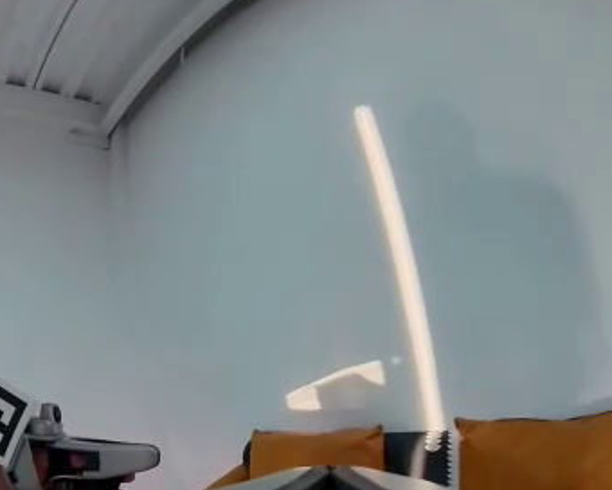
point (x=463, y=199) camera distance: 70 cm
closer: point (x=427, y=471) or point (x=519, y=103): point (x=427, y=471)
Euclidean point (x=519, y=103)–point (x=515, y=168): 20 cm
point (x=290, y=150) depth from viewpoint: 104 cm
range to point (x=515, y=168): 63 cm
